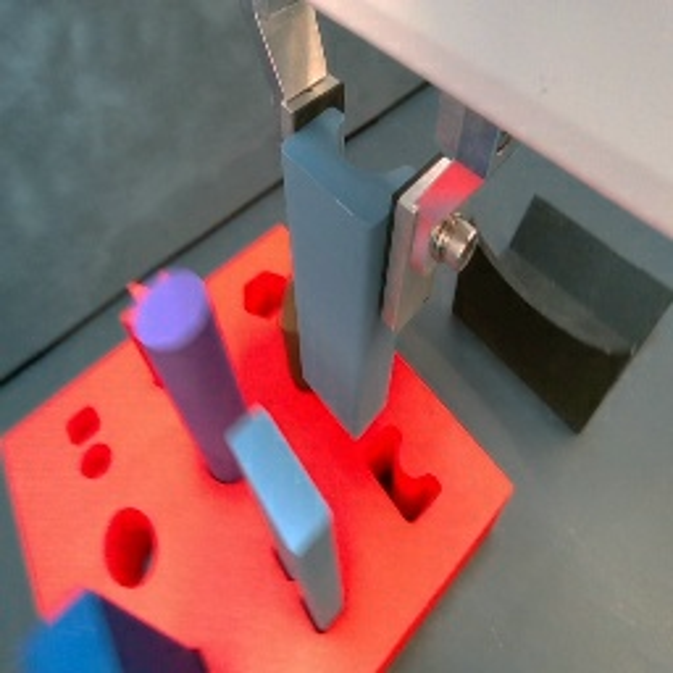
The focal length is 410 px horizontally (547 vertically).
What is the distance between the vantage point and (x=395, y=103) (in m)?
0.503

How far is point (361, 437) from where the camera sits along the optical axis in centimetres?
24.8

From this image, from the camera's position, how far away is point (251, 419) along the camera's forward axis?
147 mm

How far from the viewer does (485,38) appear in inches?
2.55

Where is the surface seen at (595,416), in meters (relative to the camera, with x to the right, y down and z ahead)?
(0.196, 0.042, 0.299)

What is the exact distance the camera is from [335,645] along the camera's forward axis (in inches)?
7.90

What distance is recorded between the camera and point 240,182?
425 millimetres

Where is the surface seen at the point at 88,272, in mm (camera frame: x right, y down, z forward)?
(-220, -46, 373)

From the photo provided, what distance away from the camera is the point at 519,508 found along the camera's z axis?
27.3 cm

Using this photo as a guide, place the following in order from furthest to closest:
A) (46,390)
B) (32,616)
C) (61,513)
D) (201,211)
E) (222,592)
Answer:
1. (201,211)
2. (46,390)
3. (32,616)
4. (61,513)
5. (222,592)

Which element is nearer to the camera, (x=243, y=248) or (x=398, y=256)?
(x=398, y=256)

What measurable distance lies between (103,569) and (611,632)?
291mm

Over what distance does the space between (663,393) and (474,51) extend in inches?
13.12

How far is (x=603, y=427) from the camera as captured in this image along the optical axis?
295mm

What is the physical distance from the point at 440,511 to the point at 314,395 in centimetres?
9.3

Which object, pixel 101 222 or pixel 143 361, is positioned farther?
pixel 101 222

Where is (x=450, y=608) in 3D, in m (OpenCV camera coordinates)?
(0.074, 0.123, 0.249)

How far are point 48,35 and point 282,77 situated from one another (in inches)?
13.64

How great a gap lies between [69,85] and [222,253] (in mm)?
168

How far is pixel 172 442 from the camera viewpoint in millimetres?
259

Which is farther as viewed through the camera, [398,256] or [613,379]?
[613,379]

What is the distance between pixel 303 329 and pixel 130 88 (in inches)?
12.43

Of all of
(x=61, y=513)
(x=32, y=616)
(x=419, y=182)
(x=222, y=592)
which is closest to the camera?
(x=419, y=182)
